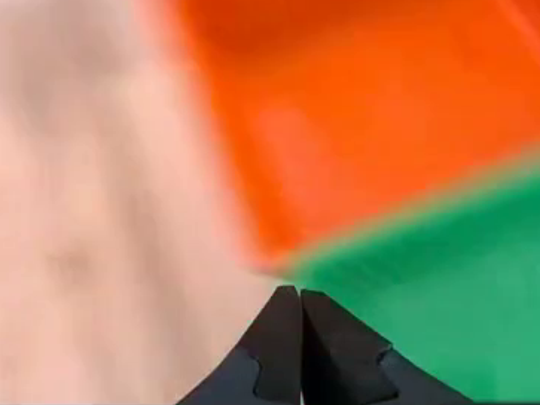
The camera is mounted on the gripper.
what is distance between pixel 60,161 and pixel 411,396
[A] 21 centimeters [B] 34 centimeters [C] 53 centimeters [D] 84 centimeters
A
How far into the scene is pixel 134,154, counting from the camera?
[A] 22 centimeters [B] 36 centimeters [C] 57 centimeters
A
Between pixel 411,396 and pixel 3,60, which is further from where the shot was taken?
[A] pixel 411,396 [B] pixel 3,60
B
Pixel 60,161 or pixel 281,368, farther from camera?
[A] pixel 60,161 [B] pixel 281,368
A
